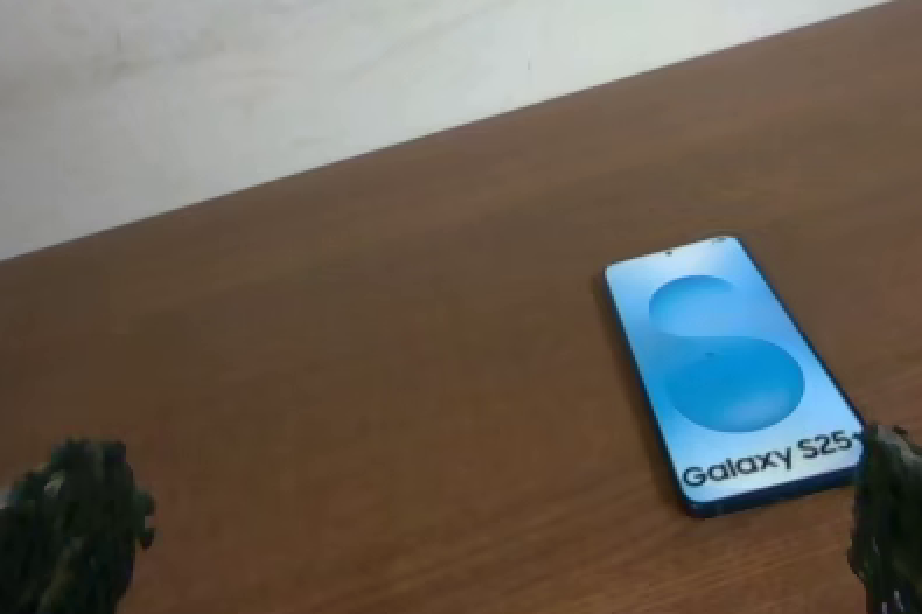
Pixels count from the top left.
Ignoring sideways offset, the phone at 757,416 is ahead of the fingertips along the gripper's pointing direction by 16 cm.
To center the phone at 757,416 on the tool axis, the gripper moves 10 cm to the right and 13 cm down.
